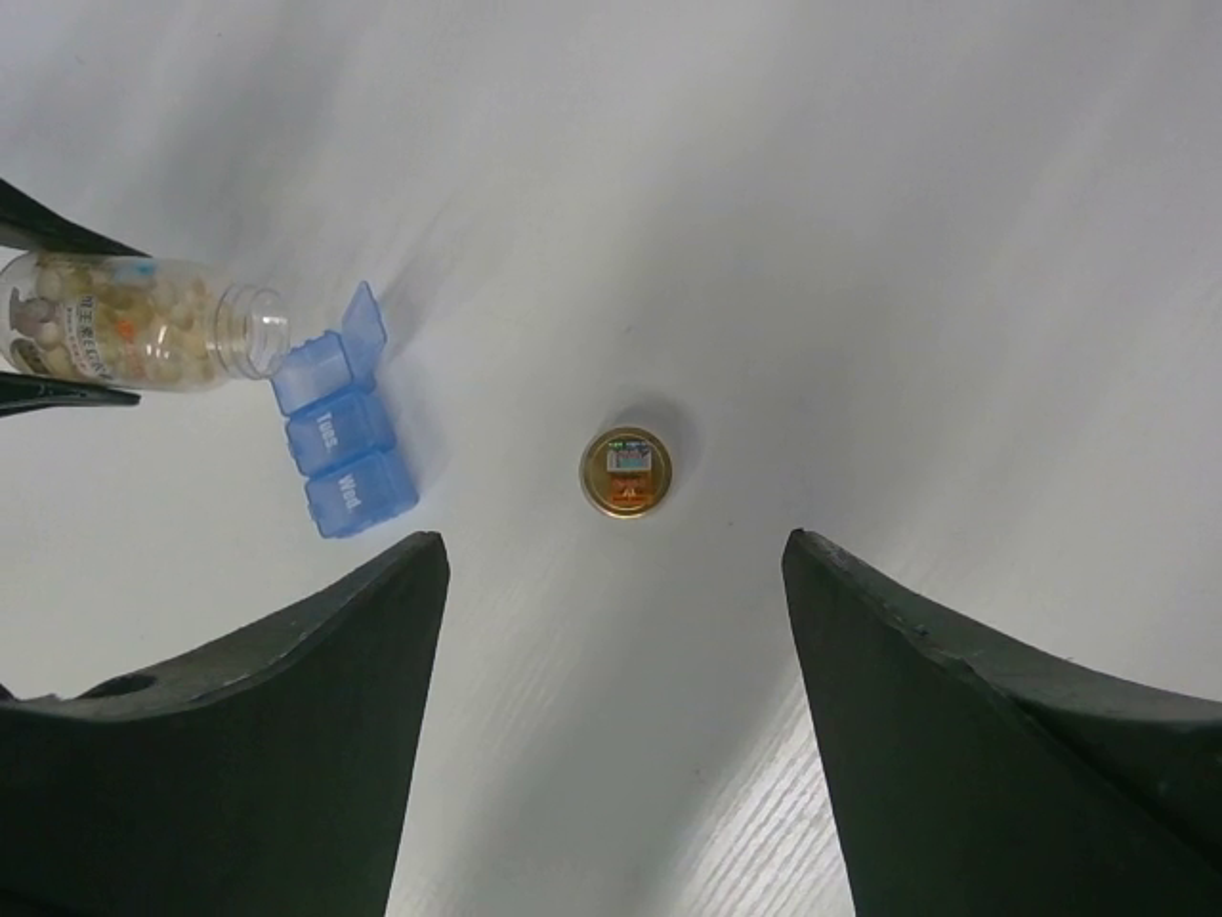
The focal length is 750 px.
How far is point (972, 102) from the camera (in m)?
0.293
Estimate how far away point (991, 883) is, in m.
0.073
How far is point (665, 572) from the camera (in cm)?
30.6
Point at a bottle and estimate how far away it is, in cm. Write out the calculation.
Pixel: (128, 323)
Edges: (138, 386), (149, 258)
Size in pixels = sqrt((149 - 138)**2 + (386 - 258)**2) = 128 px
Real size ~ 4.8 cm
Distance = focal length * real size / size in pixels = 750 * 4.8 / 128 = 28.1 cm
